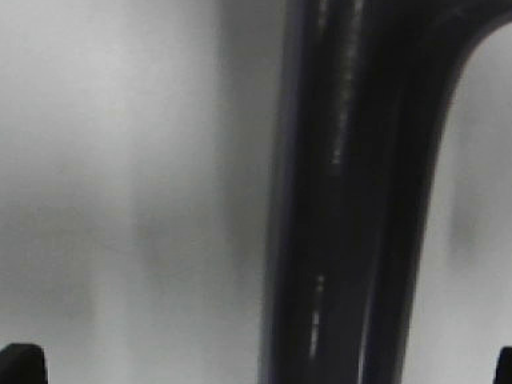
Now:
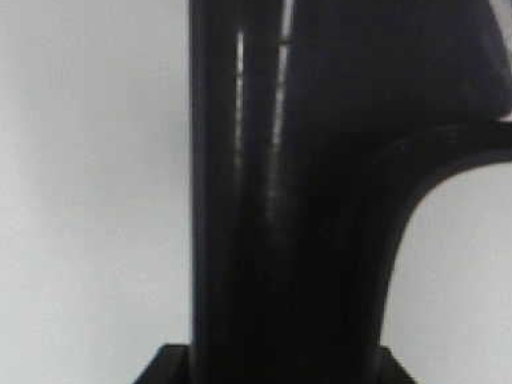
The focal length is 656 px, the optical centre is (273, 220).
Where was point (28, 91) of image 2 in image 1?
out of view
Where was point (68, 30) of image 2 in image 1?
out of view
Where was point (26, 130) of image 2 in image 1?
out of view
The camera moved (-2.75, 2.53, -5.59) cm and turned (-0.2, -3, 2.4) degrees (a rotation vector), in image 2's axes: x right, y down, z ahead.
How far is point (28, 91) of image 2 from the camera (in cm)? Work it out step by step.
In image 1: out of view, so can't triangulate
Estimated depth ≈ 19.8 cm
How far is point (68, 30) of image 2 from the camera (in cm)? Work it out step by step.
In image 1: out of view, so can't triangulate
Estimated depth ≈ 19.3 cm
